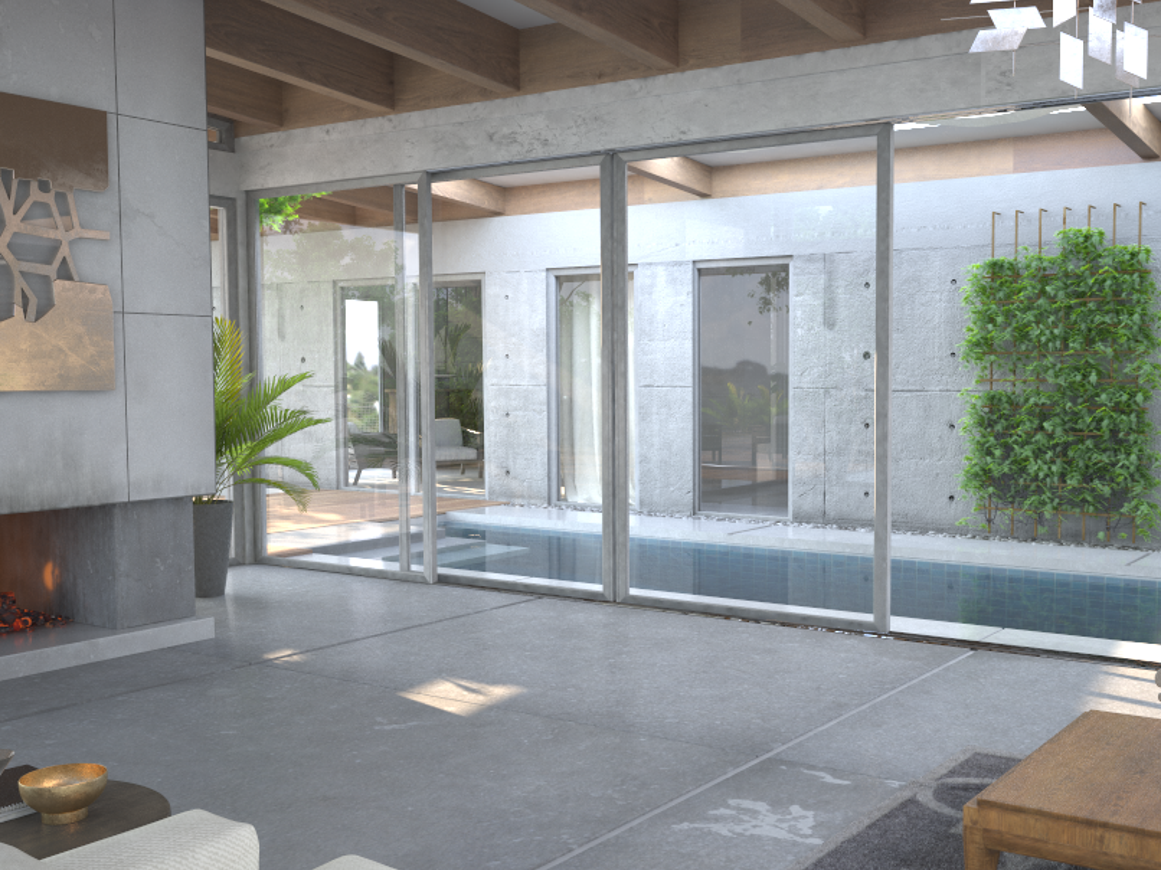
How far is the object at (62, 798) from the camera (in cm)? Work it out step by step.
Edges: (18, 781), (107, 781)
Physical span ≈ 19.4 cm
Apparent span = 107 - 18 = 89 px
Focal length ≈ 1280 px
Depth = focal length · physical span / apparent span = 1280 · 19.4 / 89 = 279.0 cm
